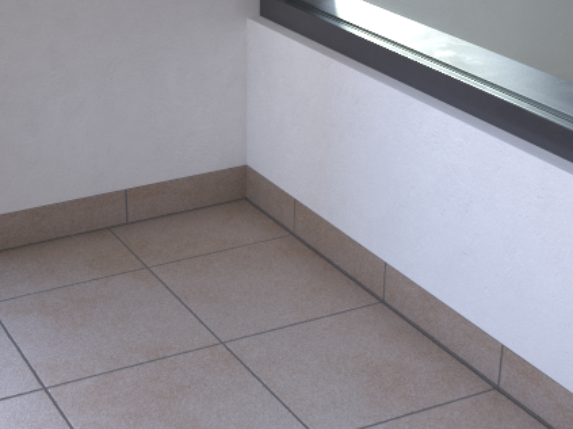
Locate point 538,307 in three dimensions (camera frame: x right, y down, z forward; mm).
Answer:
(456, 171, 2270)

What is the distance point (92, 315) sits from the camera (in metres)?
2.65

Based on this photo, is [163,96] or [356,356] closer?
[356,356]

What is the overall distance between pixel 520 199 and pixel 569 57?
0.27 metres

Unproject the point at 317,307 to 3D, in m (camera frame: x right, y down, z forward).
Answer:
(0.07, 0.21, 2.71)

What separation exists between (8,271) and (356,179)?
0.86 meters

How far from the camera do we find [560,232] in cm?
218

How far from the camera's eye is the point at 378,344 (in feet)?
8.43

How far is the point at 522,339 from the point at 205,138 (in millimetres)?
1112

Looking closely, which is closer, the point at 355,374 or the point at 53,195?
the point at 355,374

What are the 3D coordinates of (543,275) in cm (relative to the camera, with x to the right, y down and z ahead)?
(46, 11, 224)

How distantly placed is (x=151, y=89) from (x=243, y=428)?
1.04 metres

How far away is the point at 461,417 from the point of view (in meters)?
2.33

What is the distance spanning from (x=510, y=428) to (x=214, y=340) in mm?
639

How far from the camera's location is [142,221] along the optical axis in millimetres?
3119

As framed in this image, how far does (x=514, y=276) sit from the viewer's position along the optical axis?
2314mm

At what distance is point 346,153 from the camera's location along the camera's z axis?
2.76m

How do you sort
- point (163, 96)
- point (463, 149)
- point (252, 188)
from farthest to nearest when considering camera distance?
point (252, 188) → point (163, 96) → point (463, 149)

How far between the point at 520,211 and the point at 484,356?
13.6 inches

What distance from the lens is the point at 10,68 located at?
2.78 meters

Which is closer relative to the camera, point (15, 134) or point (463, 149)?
point (463, 149)

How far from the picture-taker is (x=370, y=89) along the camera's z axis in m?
2.62

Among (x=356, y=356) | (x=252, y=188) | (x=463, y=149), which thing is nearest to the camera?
(x=463, y=149)
